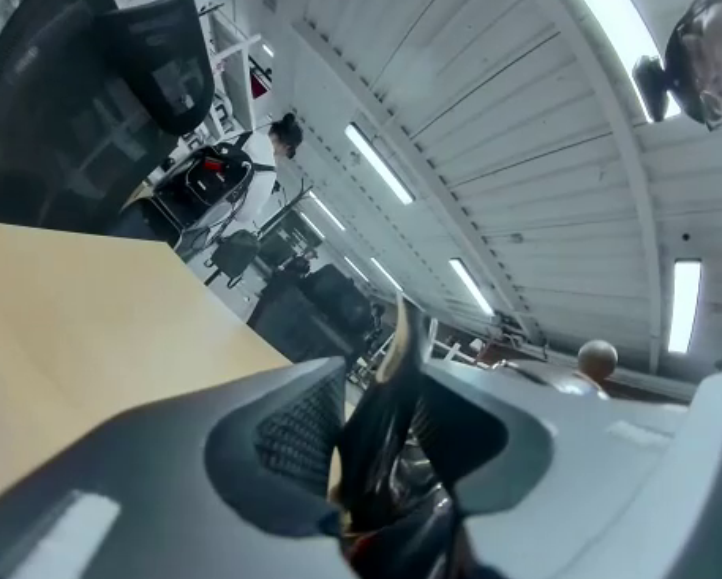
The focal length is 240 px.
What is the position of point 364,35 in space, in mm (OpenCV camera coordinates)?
(-19, -1734, 1097)

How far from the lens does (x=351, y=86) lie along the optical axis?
4.788 feet

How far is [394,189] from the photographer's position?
196.7cm

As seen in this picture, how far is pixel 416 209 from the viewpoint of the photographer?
8.045 feet

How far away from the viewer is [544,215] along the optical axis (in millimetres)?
1332

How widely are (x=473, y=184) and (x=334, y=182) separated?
2124 millimetres

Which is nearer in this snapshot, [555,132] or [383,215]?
[555,132]

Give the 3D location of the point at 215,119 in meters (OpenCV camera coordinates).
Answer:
(-1.107, -1.196, 1.349)

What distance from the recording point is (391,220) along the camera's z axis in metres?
3.128

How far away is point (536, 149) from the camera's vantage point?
1.012 metres

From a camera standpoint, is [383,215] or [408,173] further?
[383,215]

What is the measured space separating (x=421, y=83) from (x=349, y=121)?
3.411 ft

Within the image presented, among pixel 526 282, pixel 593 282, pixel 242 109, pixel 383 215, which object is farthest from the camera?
pixel 383 215

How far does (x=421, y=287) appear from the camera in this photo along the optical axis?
3.855m

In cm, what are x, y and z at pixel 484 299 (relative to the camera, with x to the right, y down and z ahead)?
(134.5, 14.3, 243.7)

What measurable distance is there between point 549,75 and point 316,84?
6.932ft

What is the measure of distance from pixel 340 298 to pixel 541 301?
2.332 metres

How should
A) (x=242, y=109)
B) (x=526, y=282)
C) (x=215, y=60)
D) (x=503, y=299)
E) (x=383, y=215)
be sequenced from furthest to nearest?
(x=383, y=215)
(x=503, y=299)
(x=526, y=282)
(x=242, y=109)
(x=215, y=60)

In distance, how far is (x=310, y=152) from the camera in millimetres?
2972

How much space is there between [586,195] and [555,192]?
0.662 ft

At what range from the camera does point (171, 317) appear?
14.27 inches

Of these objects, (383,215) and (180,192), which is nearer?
(180,192)

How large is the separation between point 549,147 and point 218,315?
1.679 metres
